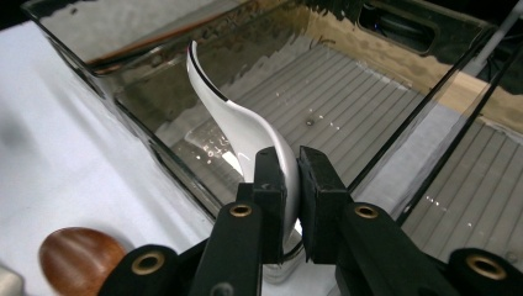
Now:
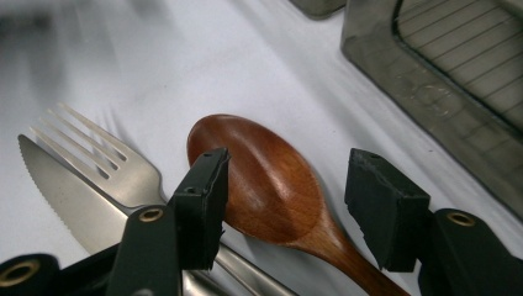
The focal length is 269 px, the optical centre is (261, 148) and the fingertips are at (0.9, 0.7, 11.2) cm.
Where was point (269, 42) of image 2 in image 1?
[110, 160]
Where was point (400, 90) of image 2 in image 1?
[191, 179]
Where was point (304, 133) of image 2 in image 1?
[129, 225]
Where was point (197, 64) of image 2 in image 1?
[56, 184]
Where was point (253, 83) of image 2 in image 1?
[97, 194]
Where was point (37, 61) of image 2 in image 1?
out of view
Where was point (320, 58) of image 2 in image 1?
[143, 167]
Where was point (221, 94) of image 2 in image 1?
[73, 206]
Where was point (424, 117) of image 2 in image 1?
[201, 194]
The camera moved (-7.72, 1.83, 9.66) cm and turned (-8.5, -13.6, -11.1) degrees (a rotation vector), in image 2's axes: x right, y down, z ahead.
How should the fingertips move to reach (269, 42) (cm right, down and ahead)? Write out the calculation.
Same point in image 1: (110, 160)
Lens distortion: small
Corrected for the turn = (110, 160) rotated by (8.5, 13.6, 11.1) degrees = (188, 100)
Parallax in x = 188 − 269 = -81 px
Pixels from centre = 188 − 261 = -73 px
Depth = (focal length × move right − pixels from centre × move ahead) / parallax = (269 × (-7.72) − (-73) × 9.66) / (-81) = (-2076.68 − (-705.18)) / (-81) = -1371.5 / (-81) = 16.9 cm
Right of the camera = (x − centre x) × depth / focal length = (269 − 261) × 16.9 / 269 = 0.5 cm
Down from the camera = (y − centre y) × depth / focal length = (42 − 148) × 16.9 / 269 = -6.7 cm
Offset = (right, down, depth) − fingertips = (0.5, -6.7, 16.9) − (0.9, 0.7, 11.2) = (-0.4, -7.4, 5.7) cm
Would the fingertips close on that exact spot? no
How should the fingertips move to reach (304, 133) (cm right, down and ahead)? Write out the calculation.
Same point in image 1: (129, 225)
Lens distortion: small
Corrected for the turn = (129, 225) rotated by (8.5, 13.6, 11.1) degrees = (196, 161)
Parallax in x = 196 − 304 = -108 px
Pixels from centre = 196 − 261 = -65 px
Depth = (focal length × move right − pixels from centre × move ahead) / parallax = (269 × (-7.72) − (-65) × 9.66) / (-108) = (-2076.68 − (-627.9)) / (-108) = -1448.78 / (-108) = 13.4 cm
Right of the camera = (x − centre x) × depth / focal length = (304 − 261) × 13.4 / 269 = 2.1 cm
Down from the camera = (y − centre y) × depth / focal length = (133 − 148) × 13.4 / 269 = -0.7 cm
Offset = (right, down, depth) − fingertips = (2.1, -0.7, 13.4) − (0.9, 0.7, 11.2) = (1.2, -1.4, 2.2) cm
Would the fingertips close on that exact spot? no
